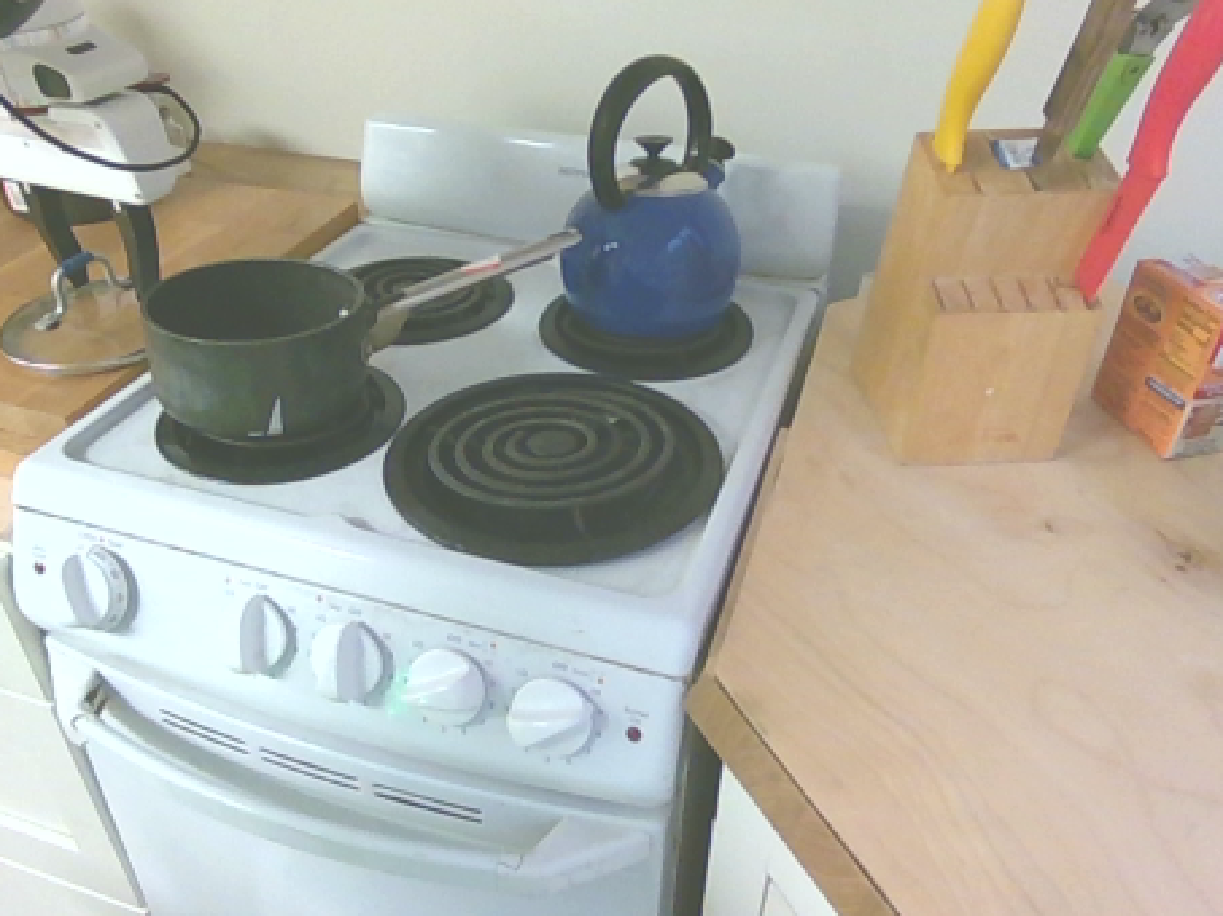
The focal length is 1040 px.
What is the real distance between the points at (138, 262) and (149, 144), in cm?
10.8
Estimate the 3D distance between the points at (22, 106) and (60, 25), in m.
0.07
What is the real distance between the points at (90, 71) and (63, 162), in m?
0.10
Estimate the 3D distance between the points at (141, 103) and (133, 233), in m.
0.10
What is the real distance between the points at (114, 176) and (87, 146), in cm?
2.9
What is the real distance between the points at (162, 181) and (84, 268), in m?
0.17
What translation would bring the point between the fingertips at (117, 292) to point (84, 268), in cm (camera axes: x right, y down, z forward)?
-3.4, -2.3, 1.4
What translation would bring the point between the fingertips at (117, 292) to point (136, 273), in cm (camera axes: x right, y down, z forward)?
3.5, -0.8, -4.7
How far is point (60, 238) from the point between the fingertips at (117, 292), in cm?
6.2
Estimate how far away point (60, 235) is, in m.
0.87
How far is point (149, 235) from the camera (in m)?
0.83
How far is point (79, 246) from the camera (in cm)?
88.7
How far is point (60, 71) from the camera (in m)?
0.72
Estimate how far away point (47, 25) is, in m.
0.73
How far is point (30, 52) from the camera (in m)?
0.73
